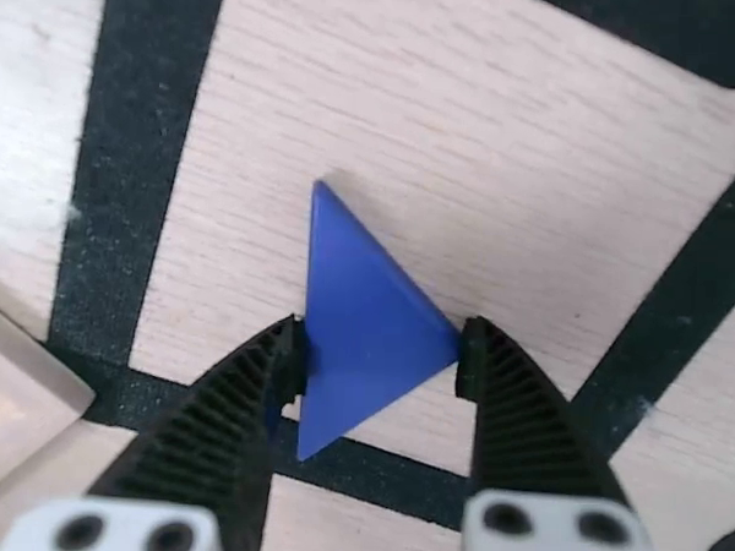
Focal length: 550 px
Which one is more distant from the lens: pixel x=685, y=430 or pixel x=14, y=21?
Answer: pixel x=685, y=430
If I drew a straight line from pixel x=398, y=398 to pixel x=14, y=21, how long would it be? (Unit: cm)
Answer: 10.7
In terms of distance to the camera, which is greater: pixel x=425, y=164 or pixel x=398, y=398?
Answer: pixel x=398, y=398
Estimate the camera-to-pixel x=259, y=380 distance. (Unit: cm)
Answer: 10.7
